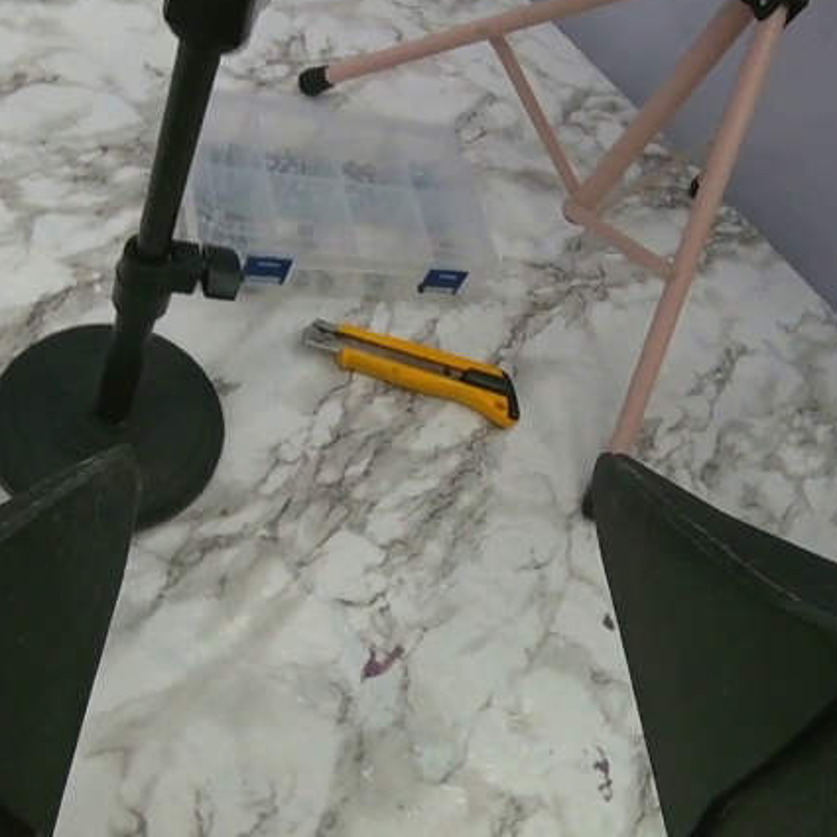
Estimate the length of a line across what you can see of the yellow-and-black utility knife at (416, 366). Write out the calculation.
Physical size ≈ 14.0 cm
Edges: (308, 326), (517, 404)
Size in the image = sqrt((517 - 308)^2 + (404 - 326)^2) = 223 px
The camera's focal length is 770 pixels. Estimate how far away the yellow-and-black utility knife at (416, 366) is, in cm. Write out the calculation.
Distance = focal length * physical size / size in the image = 770 * 14.0 / 223 = 48.3 cm
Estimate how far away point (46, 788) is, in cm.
11.1
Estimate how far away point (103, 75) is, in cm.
52.7
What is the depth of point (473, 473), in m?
0.471
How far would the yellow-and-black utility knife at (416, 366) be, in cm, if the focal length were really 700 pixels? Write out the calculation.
Distance = focal length * physical size / size in the image = 700 * 14.0 / 223 = 43.9 cm
